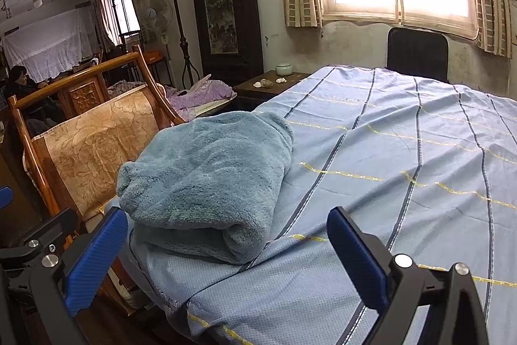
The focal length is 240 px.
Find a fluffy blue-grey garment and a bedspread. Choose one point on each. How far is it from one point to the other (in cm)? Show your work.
Fluffy blue-grey garment: at (202, 190), depth ~ 23.0 cm
Bedspread: at (400, 170), depth ~ 31.8 cm
Difference in the image plane ~ 30.4 cm
Depth difference = 31.8 - 23.0 = 8.8 cm
Distance = sqrt(difference in the image plane**2 + depth difference**2) = sqrt(30.4**2 + 8.8**2) = 31.6 cm
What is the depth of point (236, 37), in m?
1.831
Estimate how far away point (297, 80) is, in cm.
162.6
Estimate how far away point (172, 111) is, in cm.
88.2
